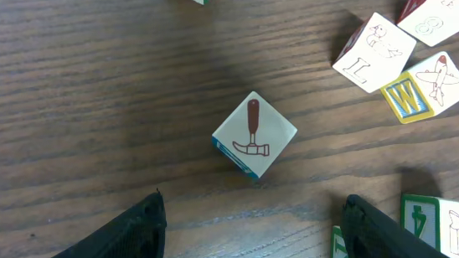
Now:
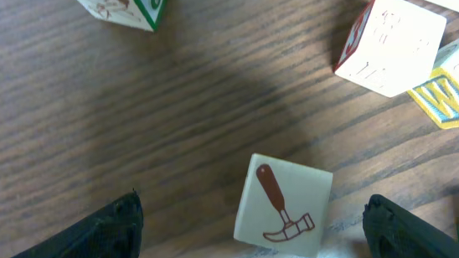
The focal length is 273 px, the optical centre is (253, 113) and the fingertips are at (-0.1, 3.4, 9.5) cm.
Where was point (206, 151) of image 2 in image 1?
[226, 102]
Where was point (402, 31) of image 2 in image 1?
[386, 42]
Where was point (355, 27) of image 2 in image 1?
[353, 35]
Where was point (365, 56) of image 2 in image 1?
[357, 54]
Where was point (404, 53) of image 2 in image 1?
[385, 56]
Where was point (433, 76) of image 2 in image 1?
[401, 79]
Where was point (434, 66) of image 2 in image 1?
[402, 71]
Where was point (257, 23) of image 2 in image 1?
[282, 18]
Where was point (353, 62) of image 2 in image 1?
[347, 58]
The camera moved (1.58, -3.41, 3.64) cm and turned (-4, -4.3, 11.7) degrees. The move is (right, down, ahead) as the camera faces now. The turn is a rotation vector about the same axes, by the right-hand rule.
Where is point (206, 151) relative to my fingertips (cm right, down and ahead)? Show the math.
Same point in image 1: (226, 102)
Lens distortion: small
Corrected for the turn = (226, 102) rotated by (4, 4.3, -11.7) degrees = (243, 87)
Shift in y = 87 - 151 = -64 px
Pixels from centre = 87 - 113 = -26 px
Depth = (focal length * move down - pixels from centre * move ahead) / shift = (273 * (-3.41) - (-26) * 3.64) / (-64) = (-930.93 - (-94.64)) / (-64) = -836.29 / (-64) = 13.1 cm
Right of the camera = (x - centre x) * depth / focal length = (206 - 253) * 13.1 / 273 = -2.3 cm
Down from the camera = (y - centre y) * depth / focal length = (151 - 113) * 13.1 / 273 = 1.8 cm
Offset = (right, down, depth) - fingertips = (-2.3, 1.8, 13.1) - (-0.1, 3.4, 9.5) = (-2.2, -1.6, 3.6) cm
Is that point where the fingertips would close? no
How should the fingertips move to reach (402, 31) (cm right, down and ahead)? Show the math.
Same point in image 1: (386, 42)
Lens distortion: small
Corrected for the turn = (386, 42) rotated by (4, 4.3, -11.7) degrees = (395, -11)
Shift in y = -11 - 31 = -42 px
Pixels from centre = -11 - 113 = -124 px
Depth = (focal length * move down - pixels from centre * move ahead) / shift = (273 * (-3.41) - (-124) * 3.64) / (-42) = (-930.93 - (-451.36)) / (-42) = -479.57 / (-42) = 11.4 cm
Right of the camera = (x - centre x) * depth / focal length = (402 - 253) * 11.4 / 273 = 6.2 cm
Down from the camera = (y - centre y) * depth / focal length = (31 - 113) * 11.4 / 273 = -3.4 cm
Offset = (right, down, depth) - fingertips = (6.2, -3.4, 11.4) - (-0.1, 3.4, 9.5) = (6.3, -6.8, 1.9) cm
Is that point where the fingertips would close? no
